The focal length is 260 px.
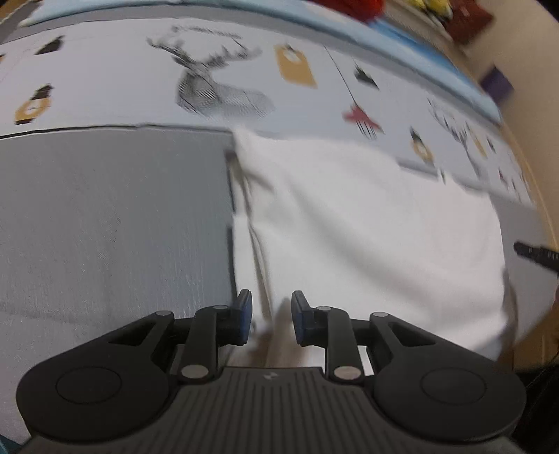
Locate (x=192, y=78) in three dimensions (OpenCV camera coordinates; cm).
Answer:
(-10.6, -20.5, 29.0)

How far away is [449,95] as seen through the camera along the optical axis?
65.4 centimetres

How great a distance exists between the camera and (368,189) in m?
0.260

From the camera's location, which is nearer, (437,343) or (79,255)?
(437,343)

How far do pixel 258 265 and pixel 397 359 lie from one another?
0.149 metres

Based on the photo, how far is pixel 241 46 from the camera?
1.166 feet

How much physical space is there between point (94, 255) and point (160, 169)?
10.1 centimetres

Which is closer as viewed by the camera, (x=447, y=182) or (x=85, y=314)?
(x=85, y=314)

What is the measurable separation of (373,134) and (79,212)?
0.395m

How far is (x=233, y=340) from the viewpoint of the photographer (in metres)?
0.098

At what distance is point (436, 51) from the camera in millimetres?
937

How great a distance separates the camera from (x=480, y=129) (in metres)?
0.659

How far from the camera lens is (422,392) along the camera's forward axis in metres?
0.047

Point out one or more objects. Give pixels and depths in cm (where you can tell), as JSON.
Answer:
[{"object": "grey mat", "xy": [105, 217], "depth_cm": 19.5}, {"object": "white garment", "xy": [367, 238]}]

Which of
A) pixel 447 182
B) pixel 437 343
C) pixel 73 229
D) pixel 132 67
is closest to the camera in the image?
pixel 437 343

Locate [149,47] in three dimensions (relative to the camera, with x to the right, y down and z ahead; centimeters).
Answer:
(-19.1, -28.9, 29.3)

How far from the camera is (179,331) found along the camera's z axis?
3.43 inches

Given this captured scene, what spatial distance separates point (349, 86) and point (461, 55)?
153.3cm
